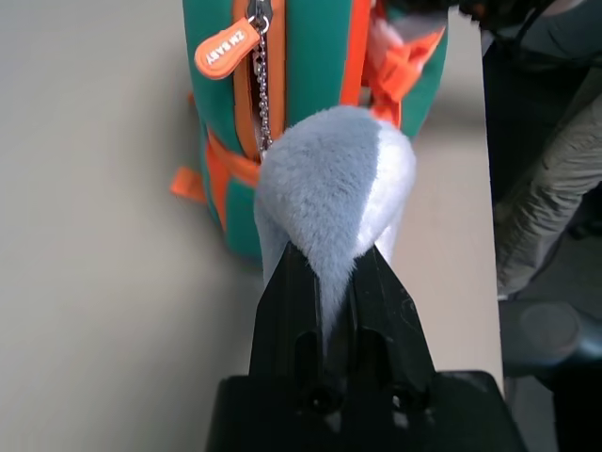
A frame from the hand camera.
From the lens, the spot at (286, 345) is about 7.8 cm away.
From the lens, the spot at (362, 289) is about 9.2 cm away.
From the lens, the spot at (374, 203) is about 11.3 cm away.
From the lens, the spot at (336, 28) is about 16.1 cm away.
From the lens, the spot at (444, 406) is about 5.9 cm away.
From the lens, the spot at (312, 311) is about 8.7 cm away.
